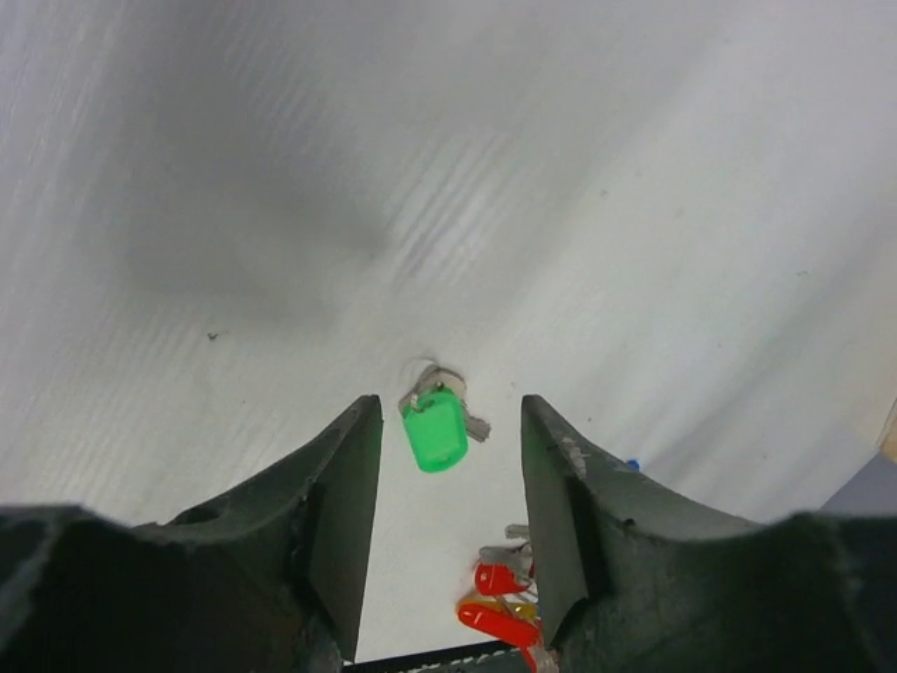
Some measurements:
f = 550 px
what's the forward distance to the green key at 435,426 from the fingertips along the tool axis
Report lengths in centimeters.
Close to 2.2 cm.

